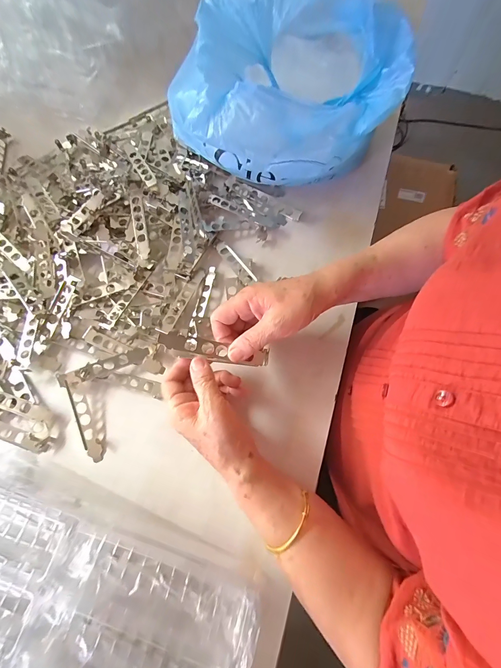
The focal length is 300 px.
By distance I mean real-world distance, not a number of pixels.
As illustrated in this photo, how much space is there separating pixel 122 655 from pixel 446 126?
248.6 centimetres

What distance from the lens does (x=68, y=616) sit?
263mm

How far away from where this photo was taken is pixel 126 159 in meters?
0.480

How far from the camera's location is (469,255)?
9.19 inches

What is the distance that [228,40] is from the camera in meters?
0.373

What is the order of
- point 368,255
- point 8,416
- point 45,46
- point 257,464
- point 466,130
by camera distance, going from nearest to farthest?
point 257,464, point 368,255, point 8,416, point 45,46, point 466,130

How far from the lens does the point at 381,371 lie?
1.127ft

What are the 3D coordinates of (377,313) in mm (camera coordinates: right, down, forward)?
(204, -33, 479)

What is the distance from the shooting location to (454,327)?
22.6 cm

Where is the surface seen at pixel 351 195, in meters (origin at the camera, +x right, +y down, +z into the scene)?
(0.174, -0.240, 0.515)

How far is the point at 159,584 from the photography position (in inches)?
10.69

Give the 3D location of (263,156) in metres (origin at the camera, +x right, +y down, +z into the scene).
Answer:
(0.016, -0.228, 0.383)

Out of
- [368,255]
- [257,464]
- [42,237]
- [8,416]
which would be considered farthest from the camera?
[42,237]

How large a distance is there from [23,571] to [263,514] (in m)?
0.228

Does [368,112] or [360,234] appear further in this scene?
[360,234]

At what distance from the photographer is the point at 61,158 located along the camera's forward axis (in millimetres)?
496

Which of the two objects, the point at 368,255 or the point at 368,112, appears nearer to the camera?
the point at 368,255

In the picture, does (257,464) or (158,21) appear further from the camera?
(158,21)

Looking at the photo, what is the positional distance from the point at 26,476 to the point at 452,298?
0.451 metres

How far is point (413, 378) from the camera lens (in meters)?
0.240

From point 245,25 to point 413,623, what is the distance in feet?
2.135

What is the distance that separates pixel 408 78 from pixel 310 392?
0.432 meters

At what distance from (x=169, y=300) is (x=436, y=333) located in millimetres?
333
